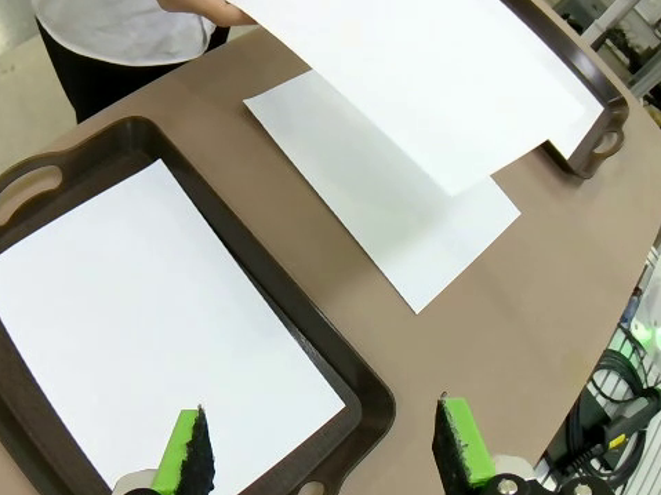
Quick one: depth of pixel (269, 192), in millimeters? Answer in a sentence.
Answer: Looking through the camera, pixel (269, 192) is about 501 millimeters away.
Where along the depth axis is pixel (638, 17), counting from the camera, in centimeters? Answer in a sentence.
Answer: The distance between the lens and pixel (638, 17) is 302.3 centimeters.
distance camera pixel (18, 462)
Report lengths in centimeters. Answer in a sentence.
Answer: Looking through the camera, pixel (18, 462) is about 31.5 centimeters away.
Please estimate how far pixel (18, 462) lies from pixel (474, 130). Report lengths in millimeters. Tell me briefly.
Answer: Straight-line distance, pixel (18, 462) to pixel (474, 130): 446 millimeters.
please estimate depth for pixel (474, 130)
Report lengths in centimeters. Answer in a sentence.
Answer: From the viewpoint of this photo, pixel (474, 130) is 36.9 centimeters away.
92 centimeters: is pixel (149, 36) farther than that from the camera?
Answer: no
